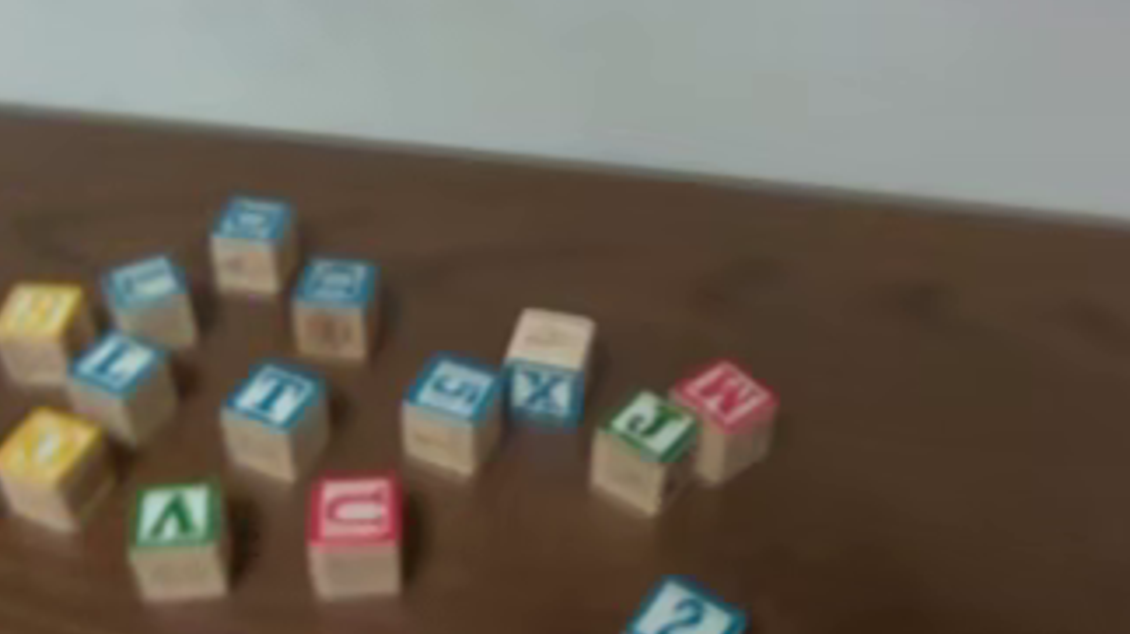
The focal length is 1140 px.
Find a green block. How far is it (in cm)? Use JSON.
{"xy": [180, 509], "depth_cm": 39.5}
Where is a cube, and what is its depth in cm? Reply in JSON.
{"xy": [687, 628], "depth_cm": 35.8}
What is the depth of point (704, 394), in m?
0.433
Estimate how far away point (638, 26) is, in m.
0.544
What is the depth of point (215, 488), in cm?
40.3
